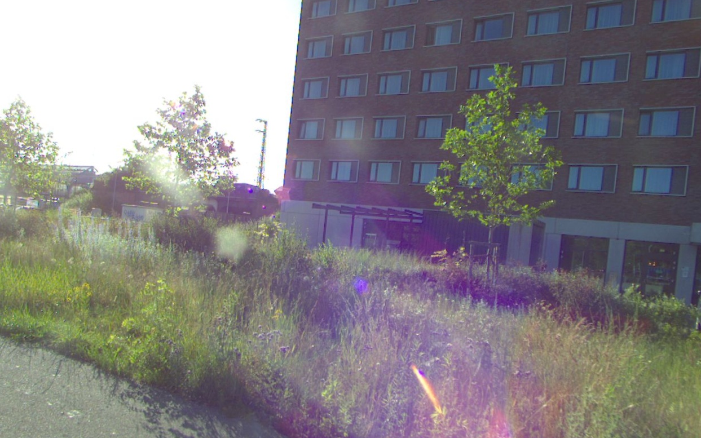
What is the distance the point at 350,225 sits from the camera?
40.4 metres

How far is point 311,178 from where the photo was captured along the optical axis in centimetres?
4240

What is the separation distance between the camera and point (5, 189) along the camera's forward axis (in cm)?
2111

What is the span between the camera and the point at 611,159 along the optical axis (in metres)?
33.1

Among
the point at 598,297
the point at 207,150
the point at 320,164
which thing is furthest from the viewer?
the point at 320,164

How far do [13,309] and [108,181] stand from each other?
75.4 meters

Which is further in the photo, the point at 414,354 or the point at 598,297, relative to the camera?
the point at 598,297

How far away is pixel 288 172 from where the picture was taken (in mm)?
43330

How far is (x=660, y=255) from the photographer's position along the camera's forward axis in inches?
1247

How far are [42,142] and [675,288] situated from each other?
31.9 meters

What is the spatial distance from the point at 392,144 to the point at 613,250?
15147mm

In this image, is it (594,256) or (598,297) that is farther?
(594,256)

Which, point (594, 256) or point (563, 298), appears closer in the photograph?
point (563, 298)

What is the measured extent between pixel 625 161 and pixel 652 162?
4.29ft

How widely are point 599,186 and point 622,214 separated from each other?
2.03 metres

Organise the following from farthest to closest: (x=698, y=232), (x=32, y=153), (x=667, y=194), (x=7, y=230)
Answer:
(x=667, y=194)
(x=698, y=232)
(x=32, y=153)
(x=7, y=230)

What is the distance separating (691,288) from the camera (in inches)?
1210

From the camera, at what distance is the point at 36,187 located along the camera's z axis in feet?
72.9

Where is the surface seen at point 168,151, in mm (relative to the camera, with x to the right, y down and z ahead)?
(-5777, -2066, 17241)

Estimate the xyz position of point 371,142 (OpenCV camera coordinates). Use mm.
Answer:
(1387, -5224, 40203)

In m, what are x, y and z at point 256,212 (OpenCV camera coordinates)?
(-11.06, -0.75, 64.36)

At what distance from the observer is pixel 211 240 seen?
1615 centimetres

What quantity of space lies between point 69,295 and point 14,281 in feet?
2.58
